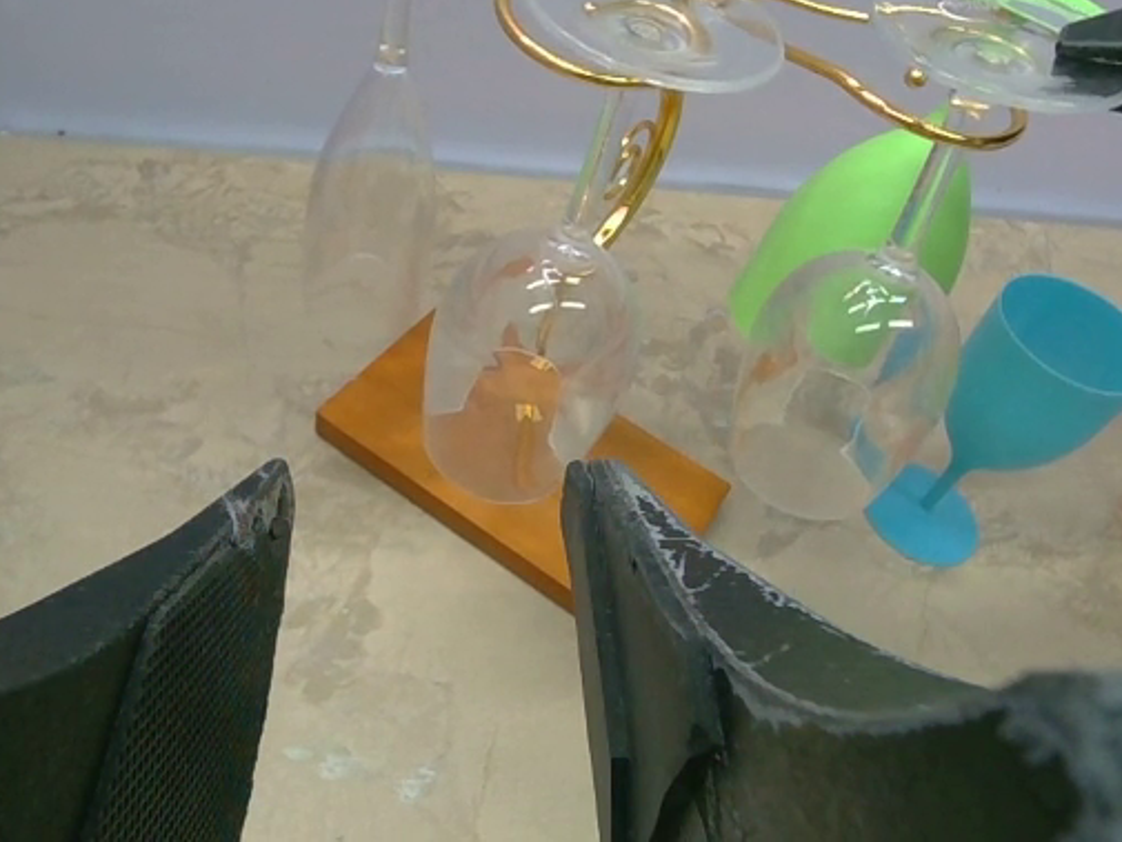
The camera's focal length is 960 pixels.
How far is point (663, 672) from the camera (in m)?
0.081
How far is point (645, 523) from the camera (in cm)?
11.3
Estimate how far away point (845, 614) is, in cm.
52.8
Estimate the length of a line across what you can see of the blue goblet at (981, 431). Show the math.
Physical span ≈ 18.2 cm
Edges: (880, 533), (1110, 303)
Span in the image = √((1110 − 880)² + (533 − 303)²) = 325 px
